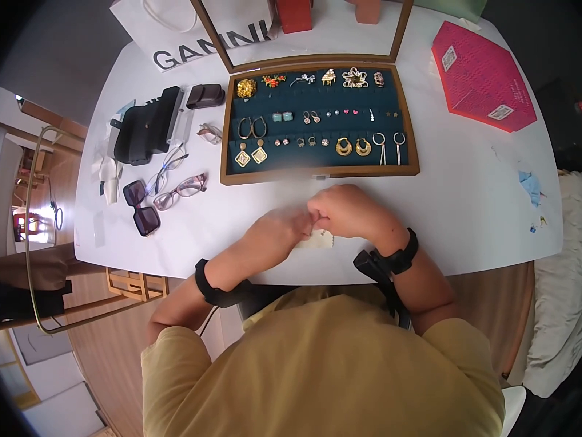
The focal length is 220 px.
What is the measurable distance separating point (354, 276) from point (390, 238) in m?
0.12

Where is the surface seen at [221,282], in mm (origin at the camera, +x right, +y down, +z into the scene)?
(-99, 90, 296)

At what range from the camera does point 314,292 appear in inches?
17.54

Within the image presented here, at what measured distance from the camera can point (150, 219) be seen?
1.409 feet

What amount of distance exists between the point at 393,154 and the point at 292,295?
350 mm

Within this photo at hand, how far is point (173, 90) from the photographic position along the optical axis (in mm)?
417

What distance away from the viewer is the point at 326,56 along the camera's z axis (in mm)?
356

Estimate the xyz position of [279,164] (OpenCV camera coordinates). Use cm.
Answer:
(-2.1, -9.5, 38.6)

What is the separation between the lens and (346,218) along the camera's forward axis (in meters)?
0.29

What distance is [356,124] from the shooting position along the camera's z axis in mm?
361

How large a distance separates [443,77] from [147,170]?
2.411 feet

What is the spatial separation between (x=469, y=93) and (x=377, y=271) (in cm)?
37.7

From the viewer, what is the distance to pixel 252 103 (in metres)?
0.39

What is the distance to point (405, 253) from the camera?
28.2 cm

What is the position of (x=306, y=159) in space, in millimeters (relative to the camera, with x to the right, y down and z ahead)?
(26, -102, 377)

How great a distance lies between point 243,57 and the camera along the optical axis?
0.41 m

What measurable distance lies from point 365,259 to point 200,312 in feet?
0.89

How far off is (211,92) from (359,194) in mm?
361
